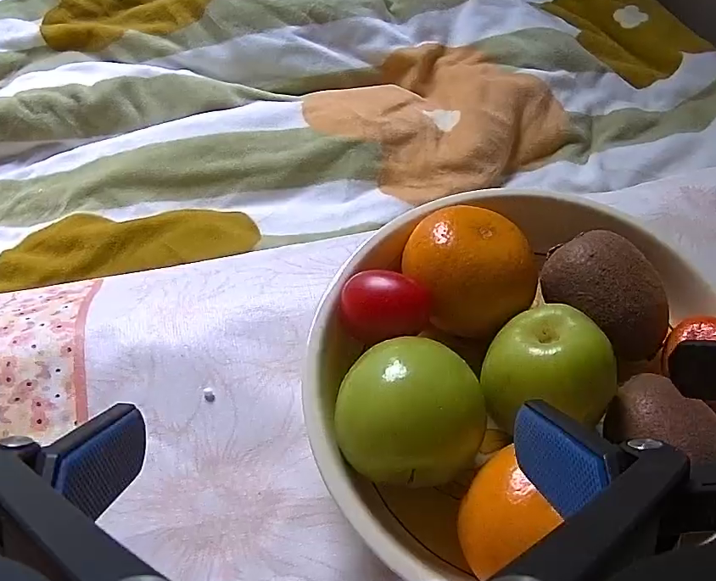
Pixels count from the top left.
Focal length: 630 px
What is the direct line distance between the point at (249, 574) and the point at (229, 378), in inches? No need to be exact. Looks like 3 in.
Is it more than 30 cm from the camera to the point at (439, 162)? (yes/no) Yes.
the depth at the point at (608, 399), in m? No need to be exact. 0.23 m, roughly.
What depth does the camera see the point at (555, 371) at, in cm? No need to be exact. Looks like 22 cm.
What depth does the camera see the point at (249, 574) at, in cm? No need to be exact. Depth: 22 cm.
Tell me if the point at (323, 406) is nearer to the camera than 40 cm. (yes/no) Yes.
